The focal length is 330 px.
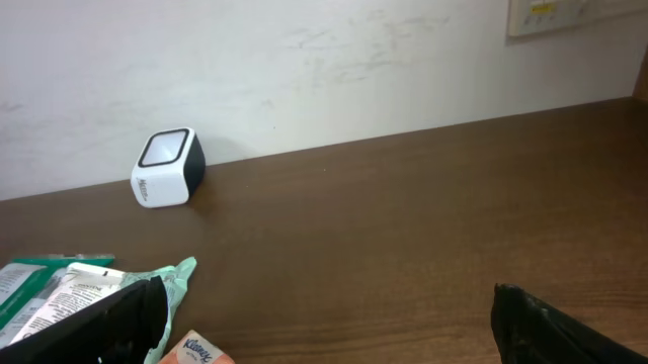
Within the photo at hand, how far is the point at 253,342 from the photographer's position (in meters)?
0.28

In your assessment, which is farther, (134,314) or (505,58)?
(505,58)

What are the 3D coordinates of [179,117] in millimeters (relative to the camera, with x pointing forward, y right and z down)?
(600, -259, -116)

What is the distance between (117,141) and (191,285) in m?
0.41

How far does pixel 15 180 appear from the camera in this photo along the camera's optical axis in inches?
25.84

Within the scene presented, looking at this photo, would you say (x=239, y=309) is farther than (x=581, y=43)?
No

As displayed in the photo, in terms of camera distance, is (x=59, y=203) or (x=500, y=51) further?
(x=59, y=203)

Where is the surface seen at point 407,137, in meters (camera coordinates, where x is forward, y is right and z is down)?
(0.604, 0.159, -0.081)

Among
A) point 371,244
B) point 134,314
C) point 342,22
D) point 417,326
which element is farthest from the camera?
point 342,22

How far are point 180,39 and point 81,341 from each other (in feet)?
1.86

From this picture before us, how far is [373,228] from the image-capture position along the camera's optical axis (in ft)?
1.28

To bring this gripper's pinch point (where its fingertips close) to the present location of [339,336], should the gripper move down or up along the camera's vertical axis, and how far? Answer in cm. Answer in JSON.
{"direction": "down", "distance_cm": 9.5}

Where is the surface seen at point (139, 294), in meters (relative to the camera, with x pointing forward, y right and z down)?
(0.086, -0.048, 0.030)

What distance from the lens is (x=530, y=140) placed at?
0.52 metres

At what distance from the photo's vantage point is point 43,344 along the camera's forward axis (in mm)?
60

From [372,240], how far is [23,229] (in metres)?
0.58

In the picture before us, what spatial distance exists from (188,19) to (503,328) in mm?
584

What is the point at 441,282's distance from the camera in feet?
0.99

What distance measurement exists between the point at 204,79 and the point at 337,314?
1.501ft

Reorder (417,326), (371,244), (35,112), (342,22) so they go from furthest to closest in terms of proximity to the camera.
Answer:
(35,112) → (342,22) → (371,244) → (417,326)

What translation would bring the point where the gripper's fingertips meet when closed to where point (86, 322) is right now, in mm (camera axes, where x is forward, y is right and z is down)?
(-26, -49, -5)

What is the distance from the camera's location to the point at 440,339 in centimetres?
25.6

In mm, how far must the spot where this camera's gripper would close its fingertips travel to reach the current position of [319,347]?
201

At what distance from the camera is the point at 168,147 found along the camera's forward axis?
1.773ft

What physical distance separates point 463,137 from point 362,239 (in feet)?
1.01

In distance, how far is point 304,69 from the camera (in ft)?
1.84

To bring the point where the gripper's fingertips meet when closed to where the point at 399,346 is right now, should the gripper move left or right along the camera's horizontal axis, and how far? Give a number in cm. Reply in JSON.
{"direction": "right", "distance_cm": 6.2}
